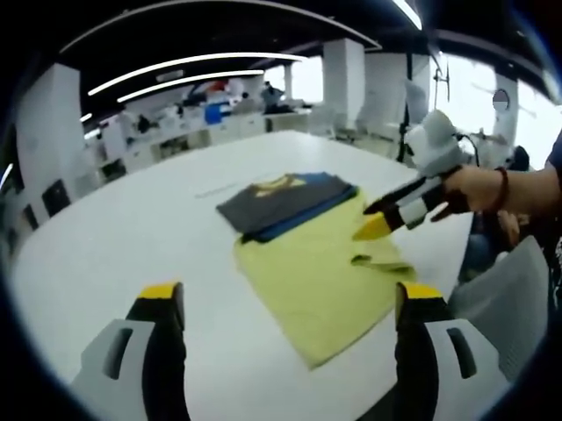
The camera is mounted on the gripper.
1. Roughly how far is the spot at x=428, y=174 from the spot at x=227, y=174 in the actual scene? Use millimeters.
Roughly 568 mm in a straight line.
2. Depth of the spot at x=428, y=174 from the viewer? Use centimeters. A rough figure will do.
18 cm, roughly.
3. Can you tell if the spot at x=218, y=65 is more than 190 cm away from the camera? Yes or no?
yes
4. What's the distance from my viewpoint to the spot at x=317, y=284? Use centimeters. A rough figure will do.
Somewhere near 25 cm.
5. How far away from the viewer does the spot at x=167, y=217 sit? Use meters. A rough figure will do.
That's 0.40 m.
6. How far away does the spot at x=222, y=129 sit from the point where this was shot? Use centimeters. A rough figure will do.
The spot at x=222, y=129 sits about 214 cm away.
